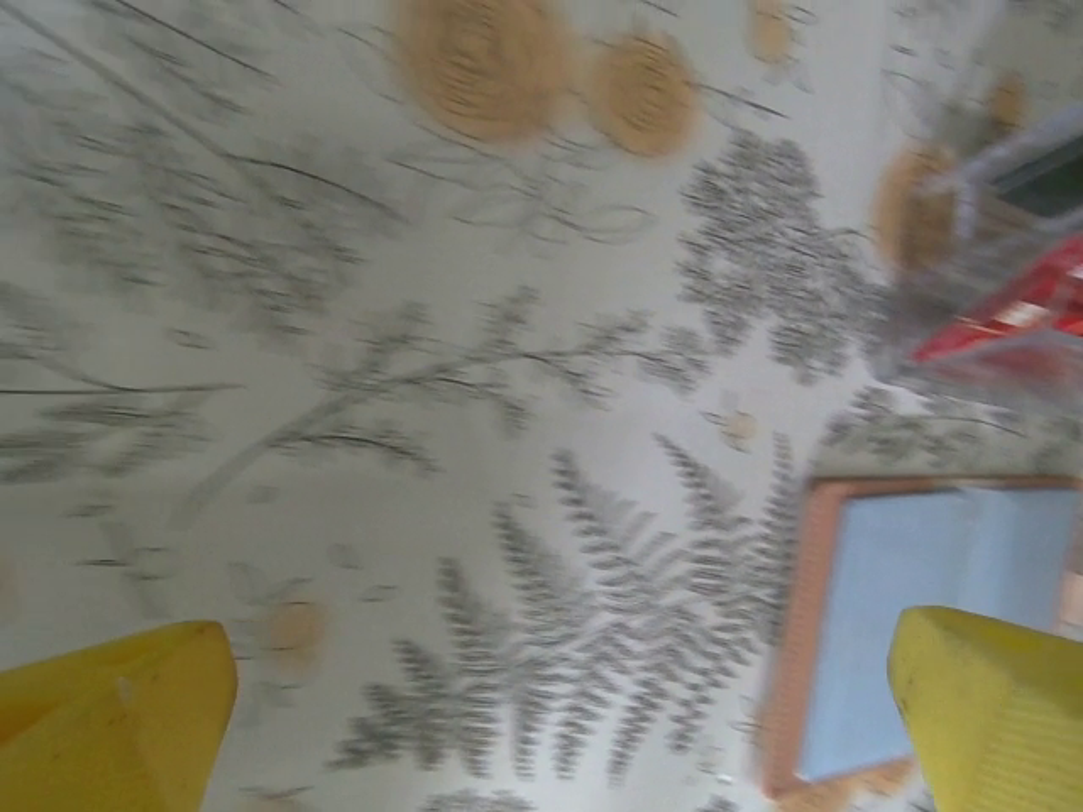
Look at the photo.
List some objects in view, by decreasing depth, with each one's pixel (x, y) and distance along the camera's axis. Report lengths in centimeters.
1. blue notebook: [1002, 554]; 23.8 cm
2. clear plastic container: [989, 285]; 18.6 cm
3. red packet: [1050, 295]; 18.0 cm

